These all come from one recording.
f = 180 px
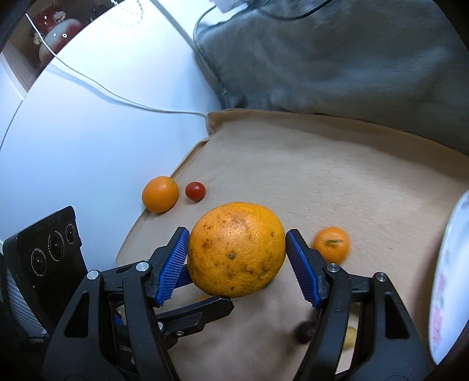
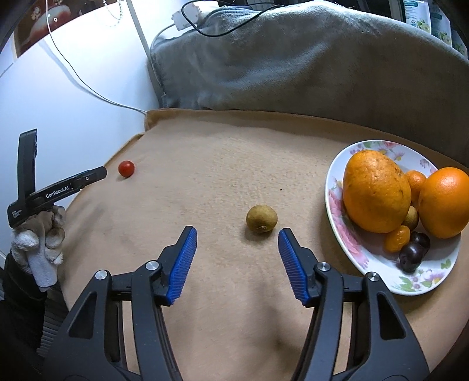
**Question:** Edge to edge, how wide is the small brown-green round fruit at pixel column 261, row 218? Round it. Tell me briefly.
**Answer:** About 3 centimeters across.

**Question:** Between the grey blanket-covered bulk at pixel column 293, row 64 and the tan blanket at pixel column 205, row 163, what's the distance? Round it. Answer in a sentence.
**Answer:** They're about 19 centimeters apart.

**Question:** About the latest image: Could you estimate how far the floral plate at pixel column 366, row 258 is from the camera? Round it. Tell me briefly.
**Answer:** About 10 centimeters.

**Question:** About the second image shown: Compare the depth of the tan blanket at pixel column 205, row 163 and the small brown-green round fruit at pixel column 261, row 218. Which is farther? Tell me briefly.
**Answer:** the tan blanket

